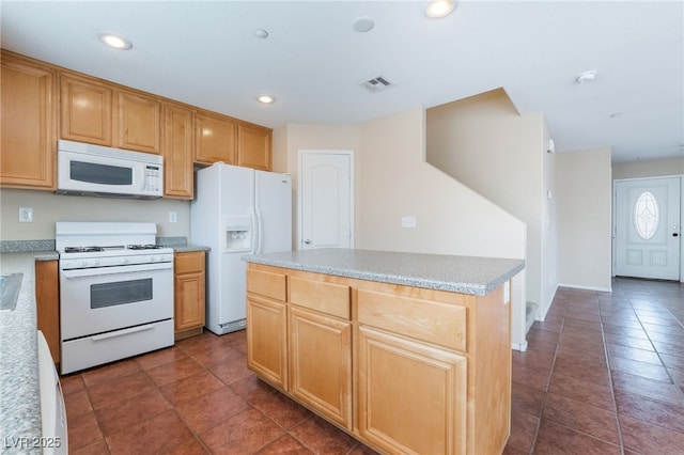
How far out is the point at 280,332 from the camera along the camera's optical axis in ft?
6.26

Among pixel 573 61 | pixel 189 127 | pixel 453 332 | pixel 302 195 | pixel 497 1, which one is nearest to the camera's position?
pixel 453 332

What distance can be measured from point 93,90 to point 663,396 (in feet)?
16.0

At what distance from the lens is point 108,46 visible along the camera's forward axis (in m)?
2.19

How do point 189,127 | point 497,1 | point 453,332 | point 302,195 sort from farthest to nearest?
point 302,195
point 189,127
point 497,1
point 453,332

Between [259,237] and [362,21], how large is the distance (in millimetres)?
2249

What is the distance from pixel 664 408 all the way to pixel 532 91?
2593 millimetres

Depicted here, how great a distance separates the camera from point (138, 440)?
1622mm

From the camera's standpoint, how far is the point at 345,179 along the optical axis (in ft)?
12.9

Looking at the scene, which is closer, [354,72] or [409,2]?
[409,2]

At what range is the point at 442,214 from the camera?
323 cm

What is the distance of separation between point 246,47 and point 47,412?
2.36 meters

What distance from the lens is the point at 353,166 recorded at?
3.91 m

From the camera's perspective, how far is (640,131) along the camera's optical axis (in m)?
4.18

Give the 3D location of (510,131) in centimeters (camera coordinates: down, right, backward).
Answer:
(-112, 198, -361)

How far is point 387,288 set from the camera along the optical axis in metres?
1.37

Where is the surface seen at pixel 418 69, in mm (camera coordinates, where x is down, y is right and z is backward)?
(-1289, 625, -2510)

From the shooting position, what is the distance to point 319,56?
232cm

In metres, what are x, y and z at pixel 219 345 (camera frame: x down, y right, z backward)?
(1.11, -1.15, -2.88)

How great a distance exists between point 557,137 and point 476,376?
4.59m

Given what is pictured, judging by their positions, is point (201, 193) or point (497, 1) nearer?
point (497, 1)

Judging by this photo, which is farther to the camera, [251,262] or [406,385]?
[251,262]

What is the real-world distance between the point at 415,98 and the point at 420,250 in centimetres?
159
